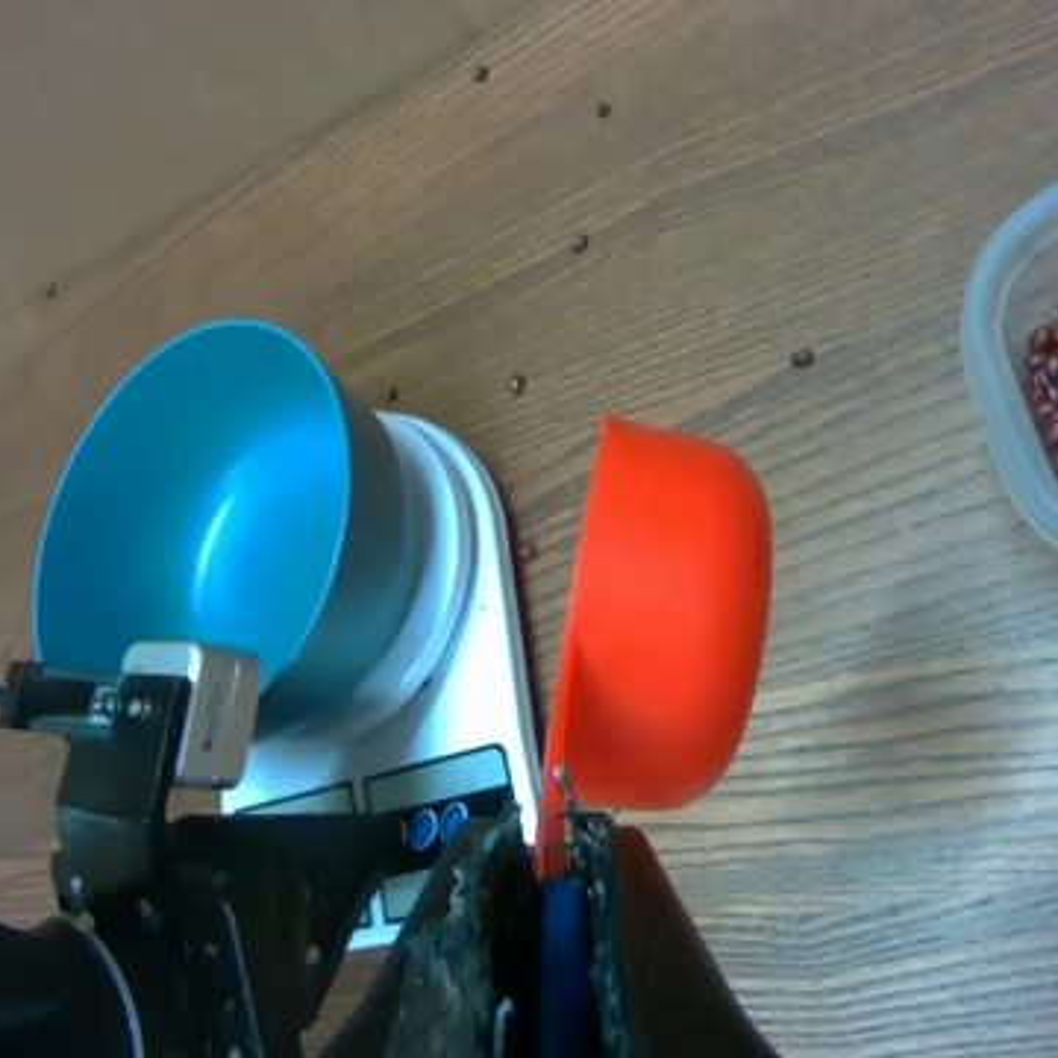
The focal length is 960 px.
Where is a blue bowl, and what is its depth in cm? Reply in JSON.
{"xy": [230, 533], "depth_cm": 42.3}
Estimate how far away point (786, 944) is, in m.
0.305
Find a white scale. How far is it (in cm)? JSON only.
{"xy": [421, 759], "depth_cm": 36.6}
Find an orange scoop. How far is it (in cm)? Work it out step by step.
Pixel: (668, 603)
Edge pixels: (636, 806), (697, 438)
Size in pixels = √((697 − 636)² + (806 − 438)²) = 373 px
True size ≈ 5.3 cm
Distance = focal length × true size / size in pixels = 960 × 5.3 / 373 = 13.6 cm
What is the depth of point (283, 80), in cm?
52.0
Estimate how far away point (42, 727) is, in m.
0.273
